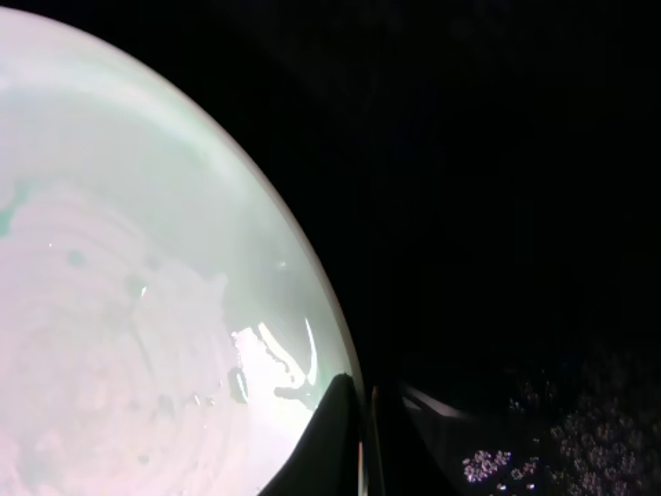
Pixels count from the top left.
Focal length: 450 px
The distance between the lens and the surface at (463, 460) is 106 mm.
The surface at (57, 135) appears at a camera distance of 120 mm.
The surface at (267, 342) is at a depth of 115 mm.
The surface at (241, 374) has a depth from the camera of 118 mm.
Out of the surface at (373, 420) and the surface at (87, 192), the one further from the camera is the surface at (87, 192).
The range from the camera to the surface at (35, 148) is 123 mm.
The surface at (241, 374) lies at a distance from the surface at (463, 460) of about 60 mm.
The direct distance between the surface at (373, 420) and the surface at (87, 192) works out to 94 mm.
